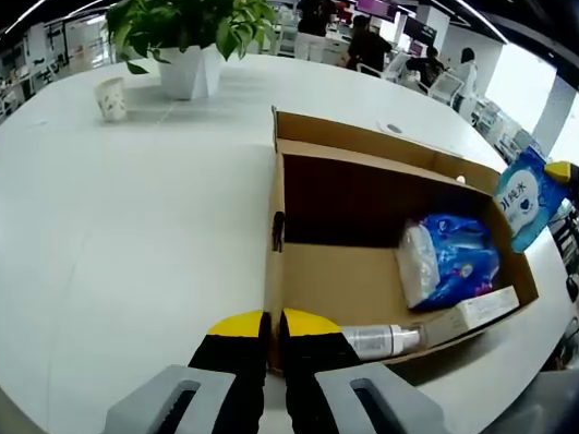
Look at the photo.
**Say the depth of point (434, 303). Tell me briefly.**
Point (434, 303) lies at roughly 0.188 metres from the camera.

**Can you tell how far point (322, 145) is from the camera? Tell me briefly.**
Point (322, 145) sits 0.325 metres from the camera.

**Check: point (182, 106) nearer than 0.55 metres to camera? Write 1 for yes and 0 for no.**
1

